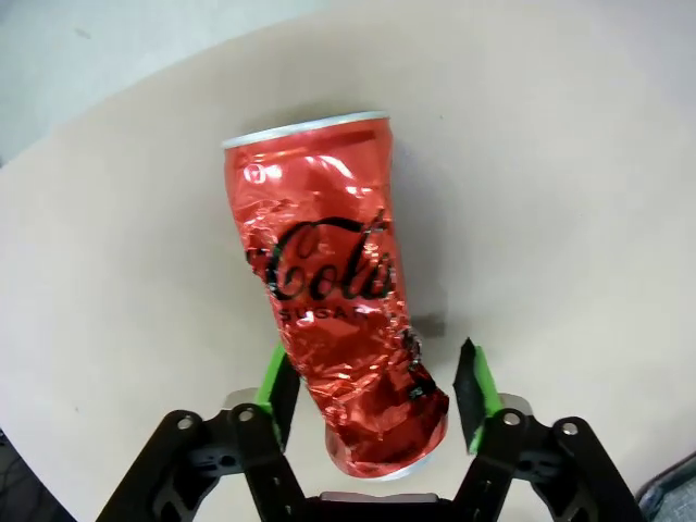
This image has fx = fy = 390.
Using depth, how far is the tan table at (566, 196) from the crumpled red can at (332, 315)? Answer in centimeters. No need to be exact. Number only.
10
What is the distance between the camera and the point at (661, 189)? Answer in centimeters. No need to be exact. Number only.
13
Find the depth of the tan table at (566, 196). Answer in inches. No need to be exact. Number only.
5
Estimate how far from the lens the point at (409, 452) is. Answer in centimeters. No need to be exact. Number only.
13
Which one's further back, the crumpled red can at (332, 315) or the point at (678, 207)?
point at (678, 207)
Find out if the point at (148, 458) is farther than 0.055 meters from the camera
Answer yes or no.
yes
